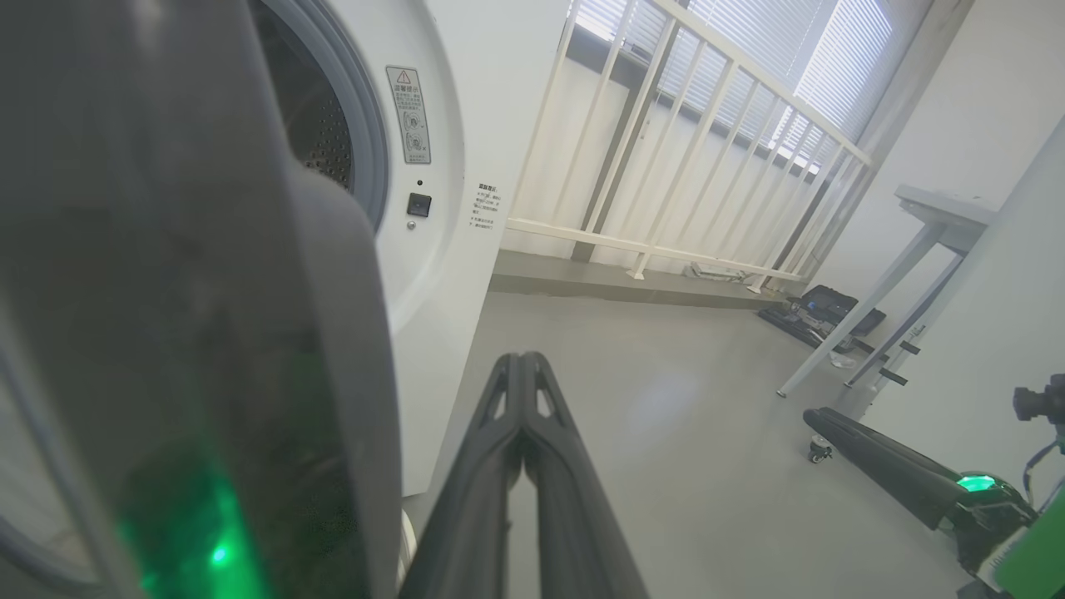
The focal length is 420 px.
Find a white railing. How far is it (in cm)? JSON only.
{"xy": [726, 230], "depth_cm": 180.8}
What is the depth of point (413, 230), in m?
0.405
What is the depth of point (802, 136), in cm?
168.7
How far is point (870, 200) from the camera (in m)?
2.042
